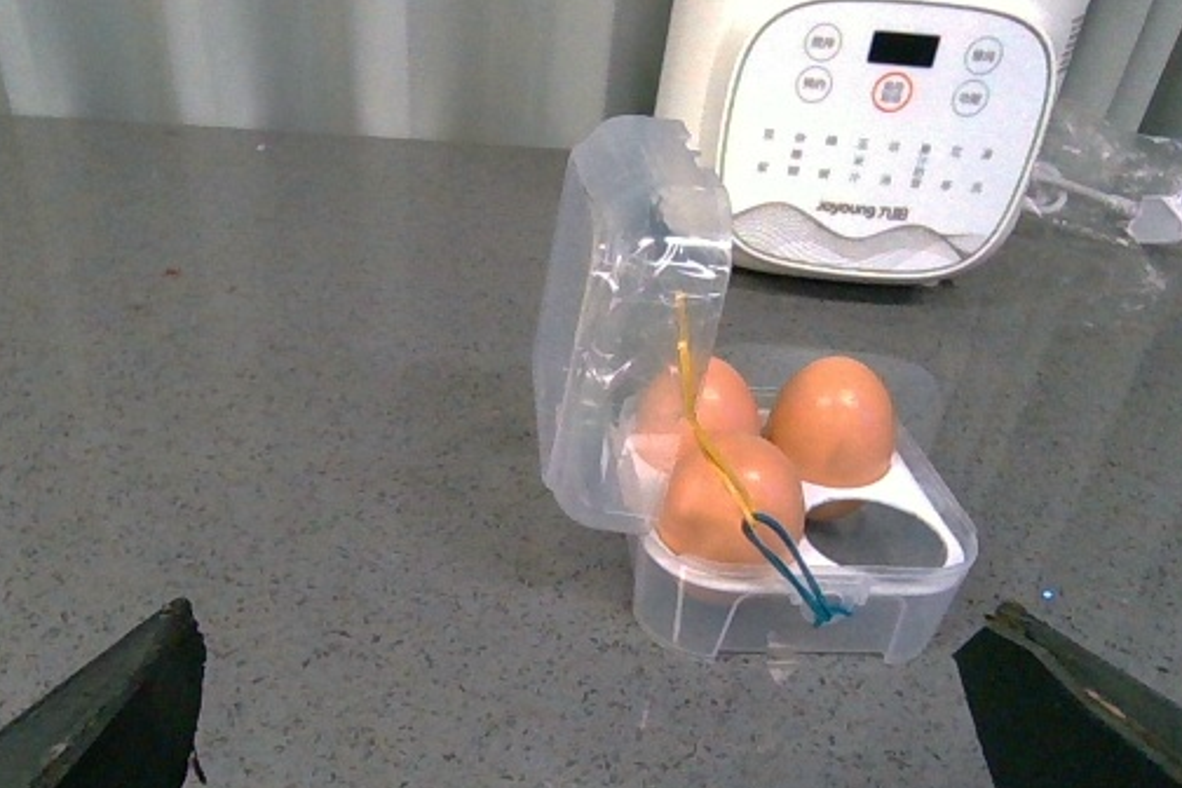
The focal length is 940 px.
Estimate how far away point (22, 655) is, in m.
0.265
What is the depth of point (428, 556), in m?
0.310
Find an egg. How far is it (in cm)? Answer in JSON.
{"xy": [700, 519], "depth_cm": 26.0}
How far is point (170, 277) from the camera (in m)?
0.494
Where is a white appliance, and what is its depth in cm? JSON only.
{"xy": [878, 17], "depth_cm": 43.3}
